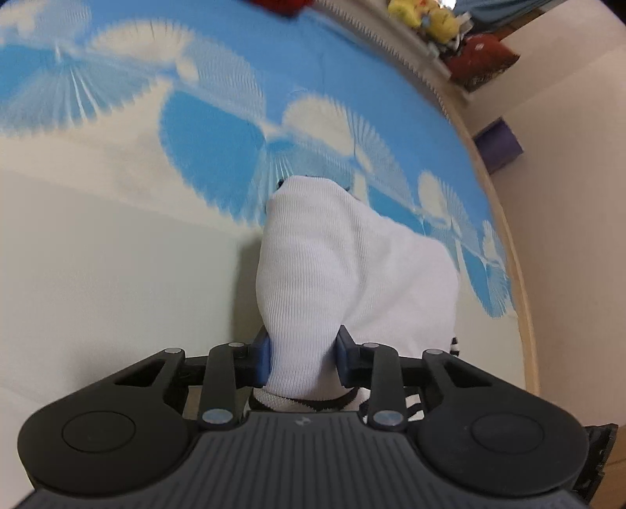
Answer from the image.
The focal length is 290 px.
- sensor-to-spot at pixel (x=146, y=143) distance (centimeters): 23.9
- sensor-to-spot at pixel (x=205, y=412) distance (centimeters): 6.1
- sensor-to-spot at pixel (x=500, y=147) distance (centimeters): 108.6
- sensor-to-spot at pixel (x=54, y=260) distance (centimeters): 15.8
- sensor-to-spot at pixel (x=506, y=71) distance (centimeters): 95.3
